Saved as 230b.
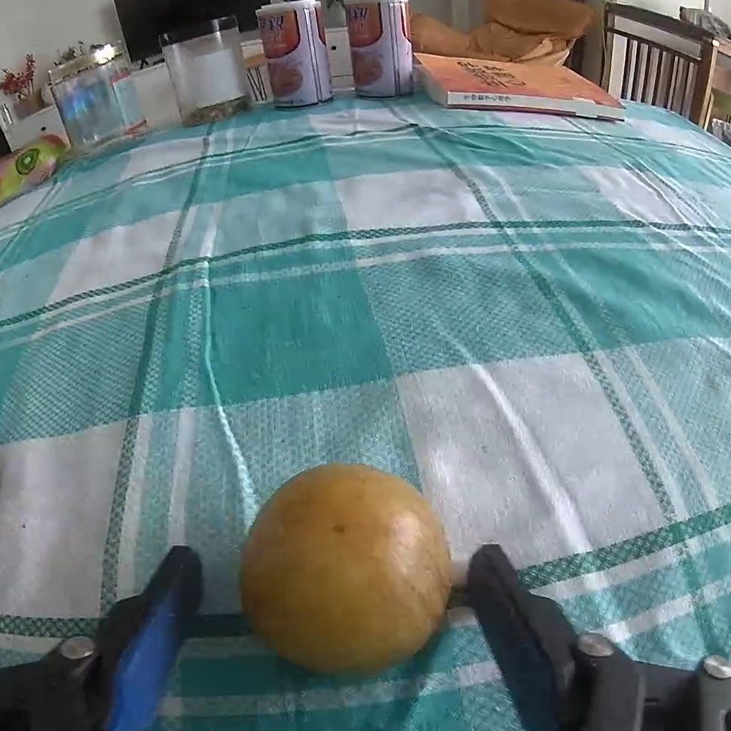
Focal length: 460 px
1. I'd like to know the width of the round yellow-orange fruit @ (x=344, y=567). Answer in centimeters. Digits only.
4.5
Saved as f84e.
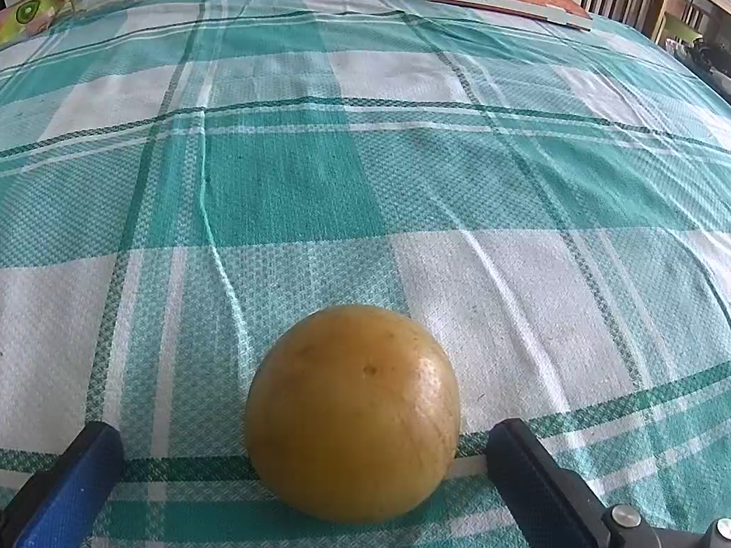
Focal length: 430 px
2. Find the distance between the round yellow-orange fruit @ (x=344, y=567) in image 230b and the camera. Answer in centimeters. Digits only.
8.2
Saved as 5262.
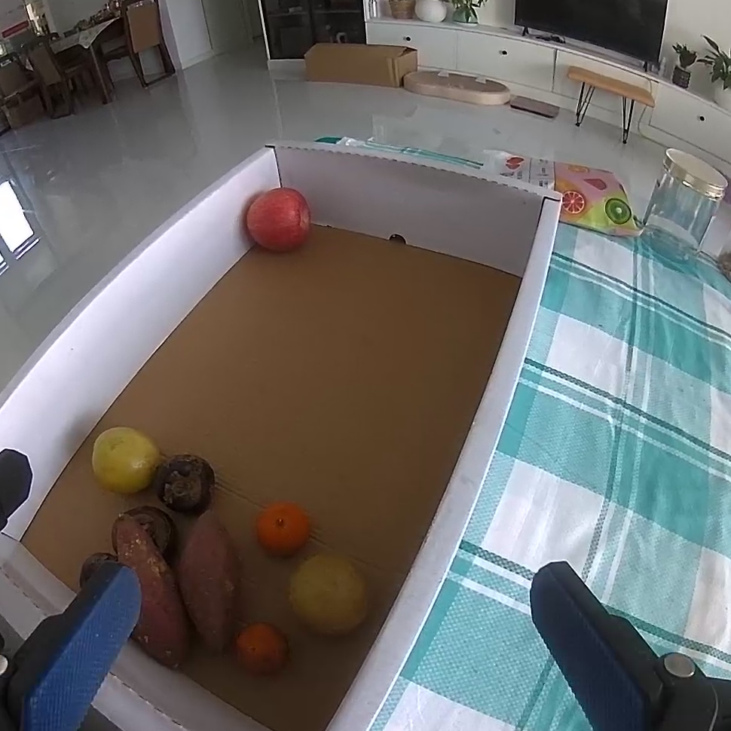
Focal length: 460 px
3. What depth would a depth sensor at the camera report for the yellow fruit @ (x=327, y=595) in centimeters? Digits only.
25.2
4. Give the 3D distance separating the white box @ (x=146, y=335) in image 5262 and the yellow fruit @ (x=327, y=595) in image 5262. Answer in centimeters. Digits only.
27.6
